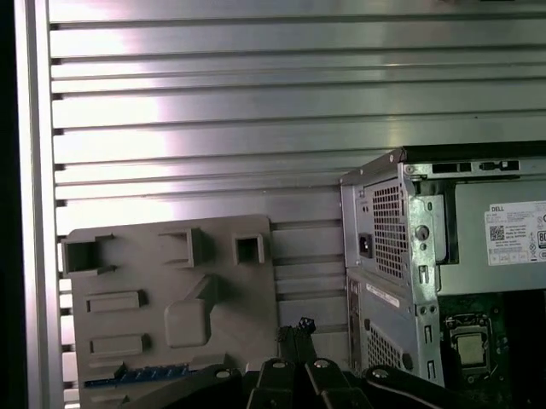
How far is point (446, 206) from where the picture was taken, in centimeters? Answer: Approx. 21.8 cm
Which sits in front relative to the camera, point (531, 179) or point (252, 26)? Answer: Point (531, 179)
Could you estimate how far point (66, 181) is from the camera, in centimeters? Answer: Approx. 37.2 cm
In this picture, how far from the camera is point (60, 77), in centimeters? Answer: Approx. 37.5 cm
